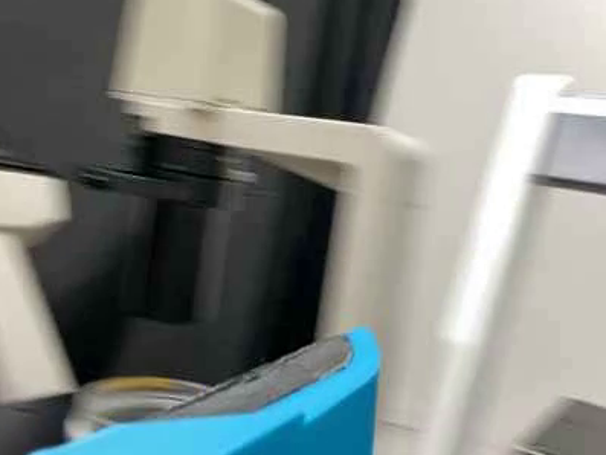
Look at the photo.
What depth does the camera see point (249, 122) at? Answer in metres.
About 0.386 metres.
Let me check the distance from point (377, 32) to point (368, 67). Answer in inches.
About 2.5 inches.
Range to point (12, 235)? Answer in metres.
About 0.501 metres.
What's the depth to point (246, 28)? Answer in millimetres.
About 423 millimetres.
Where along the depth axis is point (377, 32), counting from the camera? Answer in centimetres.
About 124.4 centimetres.
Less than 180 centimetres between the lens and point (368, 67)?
Yes.
